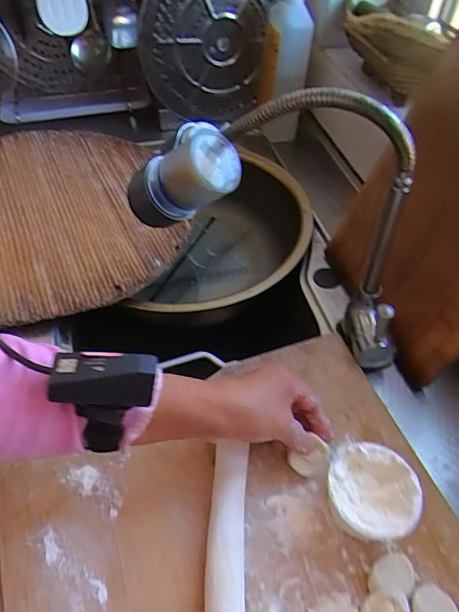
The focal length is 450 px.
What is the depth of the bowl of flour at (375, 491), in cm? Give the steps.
Edges: (371, 442), (371, 541)
Real size ≈ 8.8 cm
Size in the image = 541 - 442 = 99 px
Depth = focal length × real size / size in the image = 450 × 8.8 / 99 = 40.0 cm
